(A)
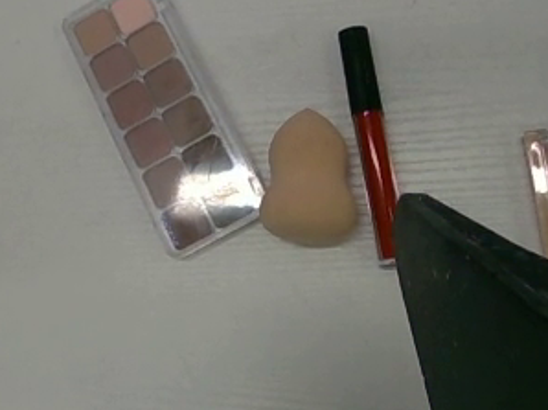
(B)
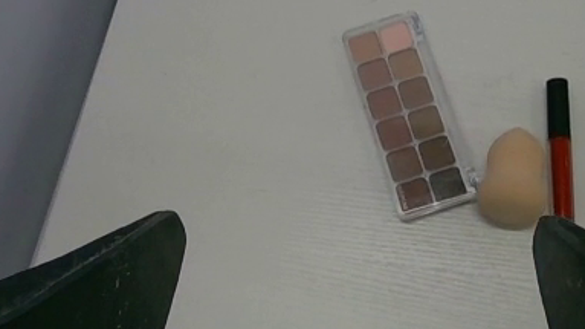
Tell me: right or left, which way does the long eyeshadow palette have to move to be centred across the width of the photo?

left

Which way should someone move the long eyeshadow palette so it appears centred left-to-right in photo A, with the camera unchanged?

right

